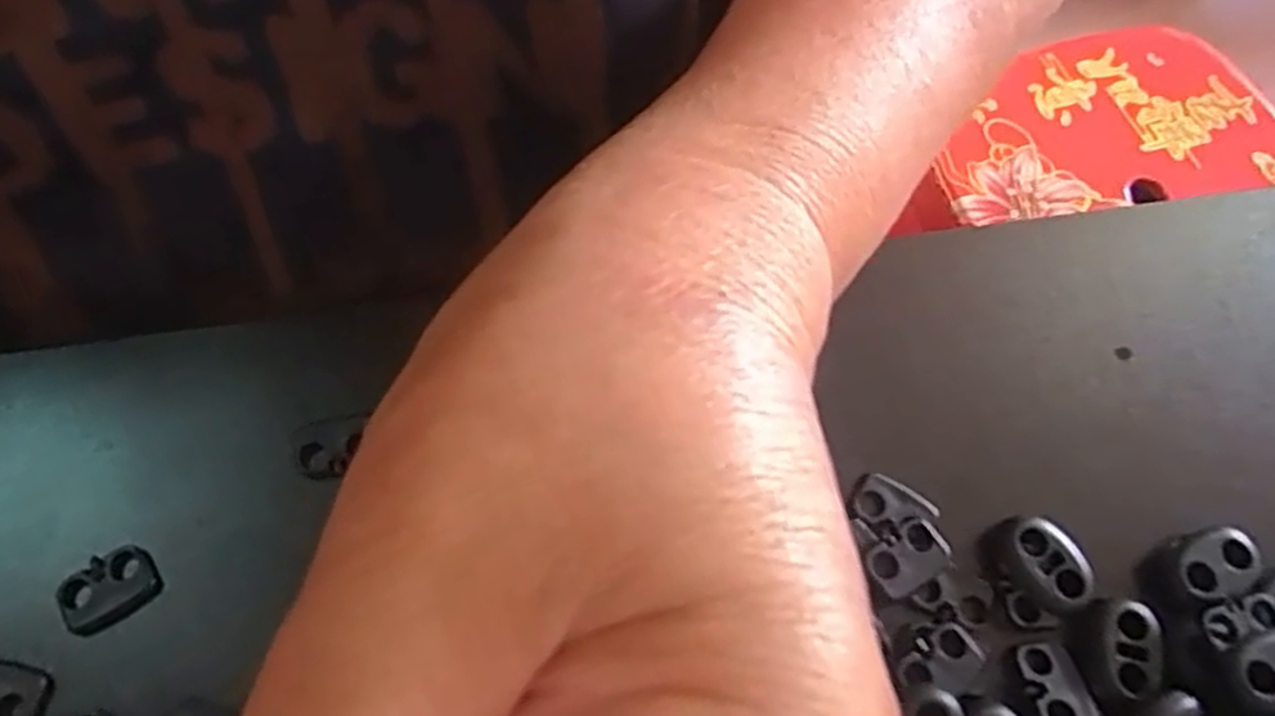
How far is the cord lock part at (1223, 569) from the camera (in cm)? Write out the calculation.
Edge pixels: (1175, 567), (1261, 567)
Real size ≈ 1.8 cm
Apparent size = 1261 − 1175 = 86 px
Focal length ≈ 860 px
Distance = focal length × real size ÷ apparent size = 860 × 1.8 ÷ 86 = 18.0 cm
